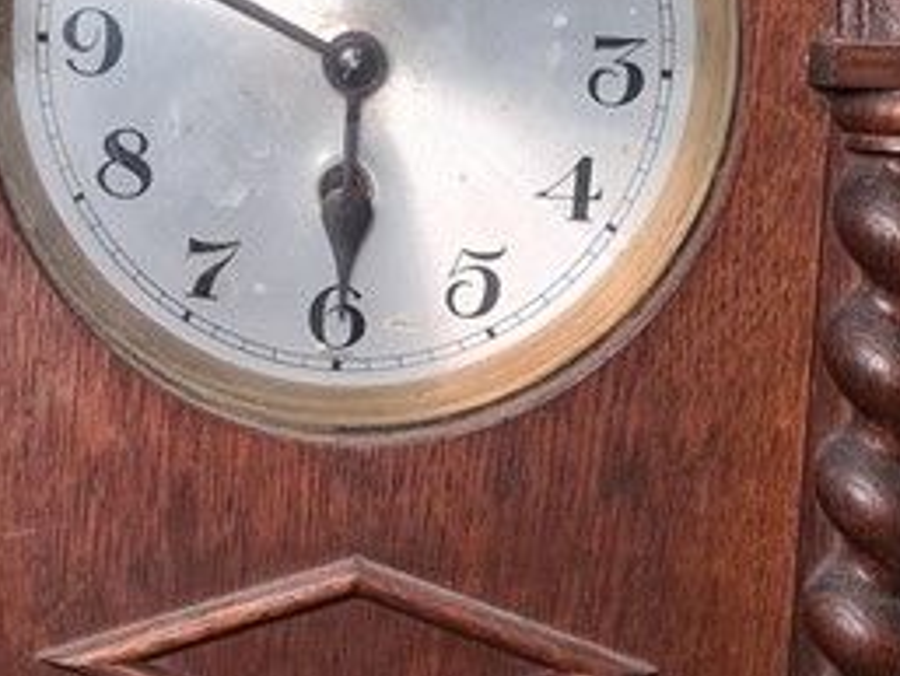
Question: What distance is there between the oak clock case seen at [355, 359] and the silver clock dial seen at [355, 47], in mm?
Answer: 69 millimetres

Question: Camera distance of the oak clock case, in mm?
Answer: 707 millimetres

Question: What's the range from the camera to the silver clock dial, in mm?
Answer: 687 millimetres

